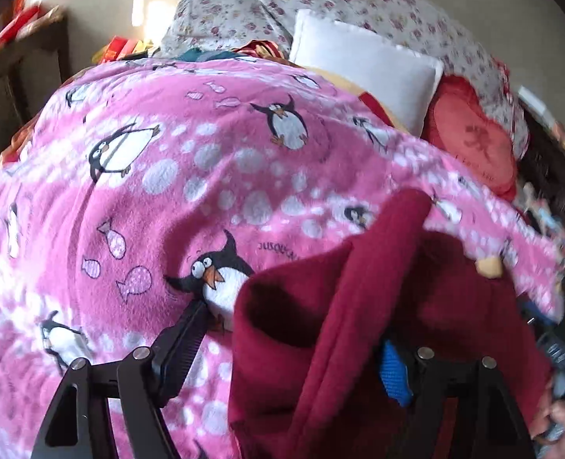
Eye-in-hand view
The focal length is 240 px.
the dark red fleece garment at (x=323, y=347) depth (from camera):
3.0 inches
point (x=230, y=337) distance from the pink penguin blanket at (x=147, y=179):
3.7 inches
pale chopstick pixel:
not in frame
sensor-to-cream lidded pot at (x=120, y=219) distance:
not found
